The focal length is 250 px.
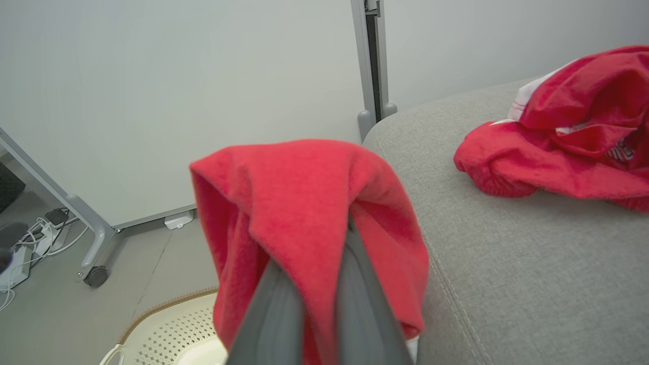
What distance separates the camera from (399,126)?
0.412 meters

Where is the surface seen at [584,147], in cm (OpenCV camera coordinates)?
(21.8, -2.8, 19.5)

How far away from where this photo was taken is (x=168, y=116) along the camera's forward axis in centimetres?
64.7

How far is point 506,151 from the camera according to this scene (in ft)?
0.703

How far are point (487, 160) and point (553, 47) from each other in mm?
765

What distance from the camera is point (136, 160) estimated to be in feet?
2.328

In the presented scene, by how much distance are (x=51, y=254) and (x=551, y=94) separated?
1.519 metres

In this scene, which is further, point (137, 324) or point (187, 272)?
point (187, 272)

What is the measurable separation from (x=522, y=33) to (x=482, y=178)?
677mm

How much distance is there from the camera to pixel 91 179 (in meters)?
0.725

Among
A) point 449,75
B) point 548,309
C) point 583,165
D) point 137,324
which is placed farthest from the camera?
point 449,75

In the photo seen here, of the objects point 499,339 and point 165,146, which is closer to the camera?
point 499,339

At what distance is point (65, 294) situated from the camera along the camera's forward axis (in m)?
0.753

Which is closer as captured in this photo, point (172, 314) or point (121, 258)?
point (172, 314)

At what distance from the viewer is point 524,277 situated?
185 millimetres

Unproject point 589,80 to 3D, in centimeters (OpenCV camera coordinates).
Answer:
(21.3, -8.0, 18.4)

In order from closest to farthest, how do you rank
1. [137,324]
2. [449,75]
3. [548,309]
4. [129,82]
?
[548,309] → [137,324] → [129,82] → [449,75]

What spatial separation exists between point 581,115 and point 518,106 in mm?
53

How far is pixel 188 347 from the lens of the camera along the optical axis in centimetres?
52.1

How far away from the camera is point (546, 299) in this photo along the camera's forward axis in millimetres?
170

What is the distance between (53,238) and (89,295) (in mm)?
468

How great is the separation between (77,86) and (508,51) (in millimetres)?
1124

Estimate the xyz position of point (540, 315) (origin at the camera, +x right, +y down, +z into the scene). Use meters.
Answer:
(0.153, 0.095, 0.166)
